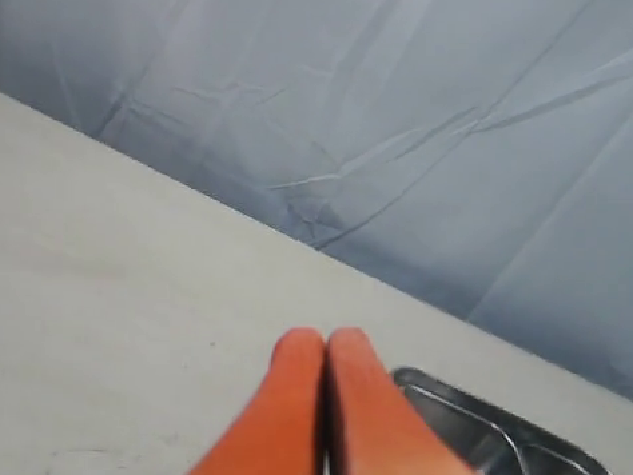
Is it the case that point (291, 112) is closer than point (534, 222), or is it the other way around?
point (291, 112)

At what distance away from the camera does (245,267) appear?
62.0 cm

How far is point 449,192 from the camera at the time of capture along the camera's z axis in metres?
0.765

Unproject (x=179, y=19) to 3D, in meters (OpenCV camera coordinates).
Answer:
(-0.142, -0.226, 0.672)

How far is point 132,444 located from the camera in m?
0.393

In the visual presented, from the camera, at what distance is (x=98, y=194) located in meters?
0.587

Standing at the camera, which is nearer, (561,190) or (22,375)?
(22,375)

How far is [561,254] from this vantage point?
804 millimetres

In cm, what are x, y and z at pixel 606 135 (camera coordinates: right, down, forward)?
(32.4, -11.4, 73.3)

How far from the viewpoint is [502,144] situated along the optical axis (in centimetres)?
73.8

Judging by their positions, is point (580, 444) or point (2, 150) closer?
point (2, 150)

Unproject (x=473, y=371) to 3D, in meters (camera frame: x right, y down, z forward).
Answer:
(0.165, 0.141, 0.701)

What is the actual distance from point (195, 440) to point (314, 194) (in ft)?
1.293

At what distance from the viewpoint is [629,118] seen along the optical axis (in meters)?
0.724

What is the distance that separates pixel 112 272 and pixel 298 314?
0.573ft

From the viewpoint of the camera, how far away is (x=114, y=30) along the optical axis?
67.7 centimetres

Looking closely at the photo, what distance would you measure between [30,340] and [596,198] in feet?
2.053

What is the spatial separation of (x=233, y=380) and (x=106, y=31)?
1.329 ft

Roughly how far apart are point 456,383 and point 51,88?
0.522 meters

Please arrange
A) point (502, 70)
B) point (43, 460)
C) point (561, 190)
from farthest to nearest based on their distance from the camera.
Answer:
point (561, 190) → point (502, 70) → point (43, 460)

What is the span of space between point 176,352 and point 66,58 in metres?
0.383

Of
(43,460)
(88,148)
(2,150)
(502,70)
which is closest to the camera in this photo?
(43,460)

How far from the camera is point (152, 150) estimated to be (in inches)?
29.00
